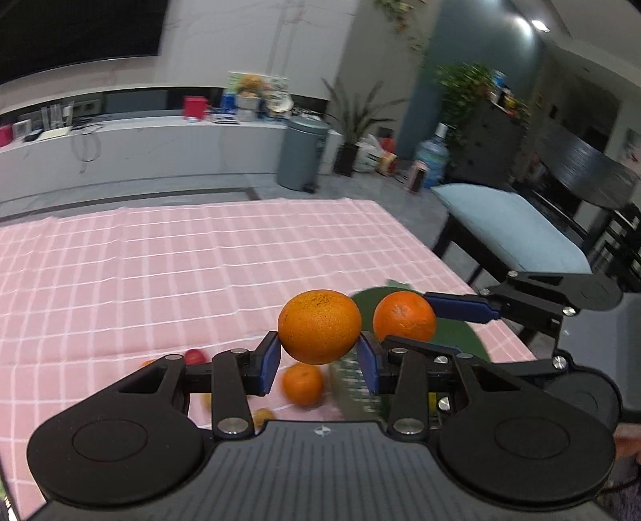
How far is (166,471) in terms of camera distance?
0.042m

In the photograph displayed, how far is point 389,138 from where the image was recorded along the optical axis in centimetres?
228.8

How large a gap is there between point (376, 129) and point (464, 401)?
250.9 centimetres

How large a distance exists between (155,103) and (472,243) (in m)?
1.799

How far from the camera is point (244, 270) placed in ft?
1.454

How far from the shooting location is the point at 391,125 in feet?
7.493

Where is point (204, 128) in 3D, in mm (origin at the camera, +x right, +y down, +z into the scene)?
(-644, -751, 1416)

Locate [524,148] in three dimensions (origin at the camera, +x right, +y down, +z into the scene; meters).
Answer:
(2.487, -1.456, 2.851)

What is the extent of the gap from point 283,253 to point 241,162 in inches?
53.56

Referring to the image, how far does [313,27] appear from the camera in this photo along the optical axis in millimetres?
1461

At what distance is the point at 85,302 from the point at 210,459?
39.2 cm

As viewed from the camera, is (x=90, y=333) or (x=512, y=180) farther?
(x=512, y=180)

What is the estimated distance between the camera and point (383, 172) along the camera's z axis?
229.9cm

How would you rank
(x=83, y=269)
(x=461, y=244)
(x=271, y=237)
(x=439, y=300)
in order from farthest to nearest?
(x=461, y=244), (x=271, y=237), (x=83, y=269), (x=439, y=300)

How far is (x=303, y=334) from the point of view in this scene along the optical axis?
0.447 ft

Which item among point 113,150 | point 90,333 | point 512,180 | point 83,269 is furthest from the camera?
point 512,180

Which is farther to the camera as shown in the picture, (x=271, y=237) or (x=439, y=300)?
(x=271, y=237)

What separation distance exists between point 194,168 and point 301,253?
4.425 ft

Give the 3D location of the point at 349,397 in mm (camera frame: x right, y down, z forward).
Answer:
(24, 116, 246)

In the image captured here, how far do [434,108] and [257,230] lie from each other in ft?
8.246

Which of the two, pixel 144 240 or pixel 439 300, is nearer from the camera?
pixel 439 300

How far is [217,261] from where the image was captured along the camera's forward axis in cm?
44.3

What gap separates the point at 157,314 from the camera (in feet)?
1.094
